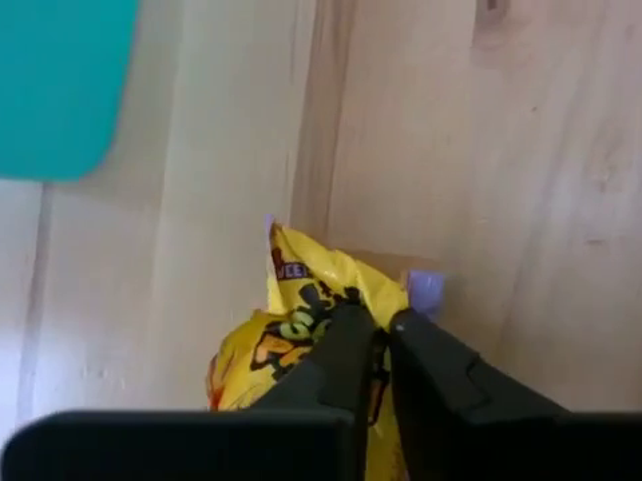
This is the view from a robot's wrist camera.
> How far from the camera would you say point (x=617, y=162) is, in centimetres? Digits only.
9.6
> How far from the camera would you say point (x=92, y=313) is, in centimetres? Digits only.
14.2
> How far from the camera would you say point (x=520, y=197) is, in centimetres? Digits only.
10.2
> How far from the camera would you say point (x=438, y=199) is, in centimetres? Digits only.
10.9
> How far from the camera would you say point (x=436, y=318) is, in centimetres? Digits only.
10.8
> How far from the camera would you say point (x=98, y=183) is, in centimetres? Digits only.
14.2
